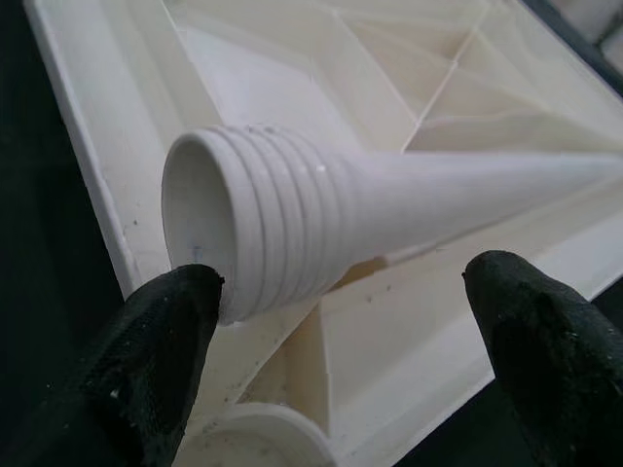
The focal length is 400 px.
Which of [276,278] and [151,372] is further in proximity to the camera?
[276,278]

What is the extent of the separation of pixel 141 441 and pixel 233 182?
1.92 inches

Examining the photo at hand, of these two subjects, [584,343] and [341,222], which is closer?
[584,343]

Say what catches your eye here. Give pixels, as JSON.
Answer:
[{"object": "empty socket", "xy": [258, 432]}]

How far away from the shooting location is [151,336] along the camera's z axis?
0.066m

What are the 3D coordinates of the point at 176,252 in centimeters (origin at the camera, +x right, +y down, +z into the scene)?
(-3.7, 0.7, 11.1)

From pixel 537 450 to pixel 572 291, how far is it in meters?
0.029

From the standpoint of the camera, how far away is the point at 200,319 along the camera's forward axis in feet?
0.274

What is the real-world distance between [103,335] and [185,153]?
4.2 cm

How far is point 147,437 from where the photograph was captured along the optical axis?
0.065m

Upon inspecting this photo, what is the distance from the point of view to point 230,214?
8.4cm

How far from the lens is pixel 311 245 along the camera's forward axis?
0.306ft

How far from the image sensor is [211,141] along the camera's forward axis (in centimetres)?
8.2

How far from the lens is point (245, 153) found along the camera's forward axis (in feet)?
0.277

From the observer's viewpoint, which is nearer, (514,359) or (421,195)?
(514,359)

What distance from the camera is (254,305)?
3.68 inches

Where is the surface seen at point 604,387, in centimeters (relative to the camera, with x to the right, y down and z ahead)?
(4.2, 2.3, 5.6)

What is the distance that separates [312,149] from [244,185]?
0.83 inches
